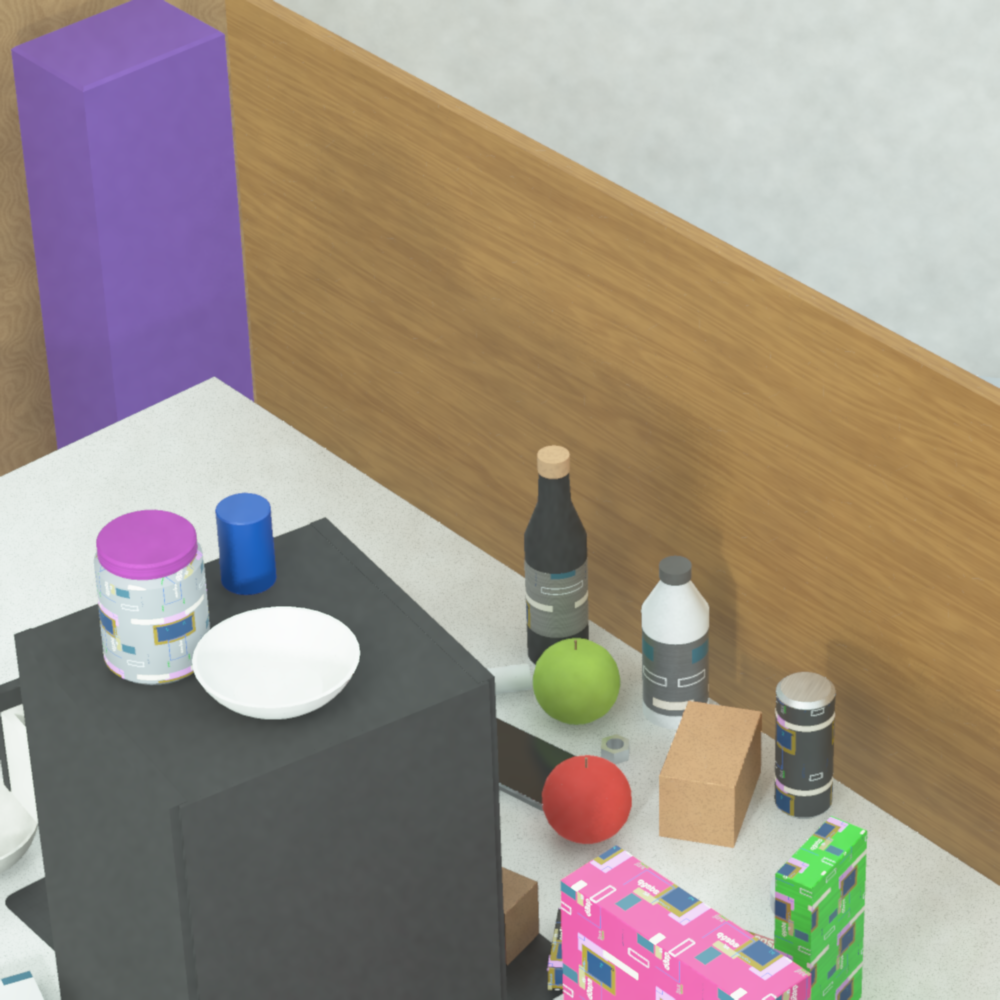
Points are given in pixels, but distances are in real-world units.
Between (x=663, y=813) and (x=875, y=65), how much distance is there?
2237 millimetres

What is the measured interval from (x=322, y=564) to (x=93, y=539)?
2.539 feet

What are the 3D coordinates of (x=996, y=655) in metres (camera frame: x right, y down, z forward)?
(0.437, 0.137, 3.263)

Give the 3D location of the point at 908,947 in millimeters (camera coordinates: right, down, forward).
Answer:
(356, 390, 3226)

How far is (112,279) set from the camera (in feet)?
14.160

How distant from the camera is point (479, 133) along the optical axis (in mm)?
3556

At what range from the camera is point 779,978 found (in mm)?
2755

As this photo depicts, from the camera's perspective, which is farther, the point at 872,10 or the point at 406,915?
the point at 872,10

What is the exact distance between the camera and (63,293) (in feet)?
14.419

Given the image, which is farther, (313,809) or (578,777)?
(578,777)

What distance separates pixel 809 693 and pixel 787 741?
0.051 metres

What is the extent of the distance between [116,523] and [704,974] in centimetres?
57.9

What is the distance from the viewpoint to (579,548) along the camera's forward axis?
3.497m

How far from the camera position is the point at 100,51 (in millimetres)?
4237

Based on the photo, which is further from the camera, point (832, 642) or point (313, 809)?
point (832, 642)

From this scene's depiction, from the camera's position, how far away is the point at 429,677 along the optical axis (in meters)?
2.915

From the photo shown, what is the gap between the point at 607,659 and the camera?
3.471 metres
